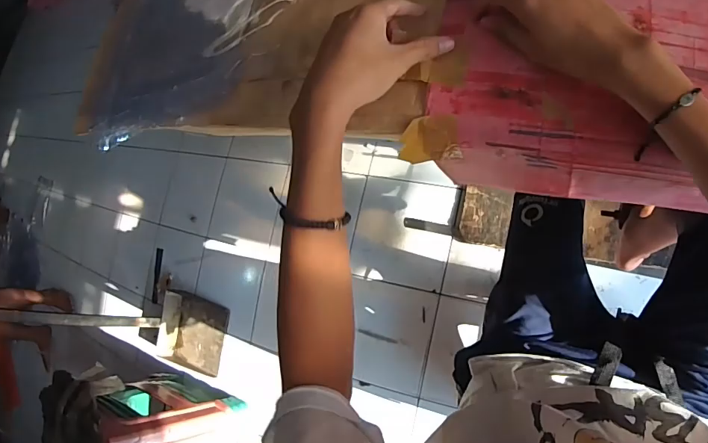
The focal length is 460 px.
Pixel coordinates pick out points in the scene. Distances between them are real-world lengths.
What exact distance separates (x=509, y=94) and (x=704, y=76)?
0.168 metres

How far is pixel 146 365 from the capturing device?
1587 millimetres

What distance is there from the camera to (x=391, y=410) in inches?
46.08

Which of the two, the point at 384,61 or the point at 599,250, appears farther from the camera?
the point at 599,250

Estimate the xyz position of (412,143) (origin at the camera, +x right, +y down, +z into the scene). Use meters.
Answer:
(0.049, -0.067, 0.387)

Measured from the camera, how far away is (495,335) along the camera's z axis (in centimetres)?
53.9

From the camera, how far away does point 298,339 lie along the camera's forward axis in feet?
1.194

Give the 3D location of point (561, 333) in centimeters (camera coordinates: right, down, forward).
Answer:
(23.8, 13.3, 48.6)

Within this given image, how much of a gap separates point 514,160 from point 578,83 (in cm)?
9.1

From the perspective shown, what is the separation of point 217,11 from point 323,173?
1.055 feet

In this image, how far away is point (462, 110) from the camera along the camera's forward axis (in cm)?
35.7

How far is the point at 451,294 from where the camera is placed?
119.3 cm

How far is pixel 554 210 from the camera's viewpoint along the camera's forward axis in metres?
0.583

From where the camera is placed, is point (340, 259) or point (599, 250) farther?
point (599, 250)

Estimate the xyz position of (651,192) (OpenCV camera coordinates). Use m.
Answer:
(0.259, -0.027, 0.342)

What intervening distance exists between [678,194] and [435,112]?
0.750ft

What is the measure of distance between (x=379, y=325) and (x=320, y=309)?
0.935 m

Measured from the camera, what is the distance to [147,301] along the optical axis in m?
1.659

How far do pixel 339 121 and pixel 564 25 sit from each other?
0.178m

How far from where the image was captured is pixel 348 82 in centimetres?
32.9
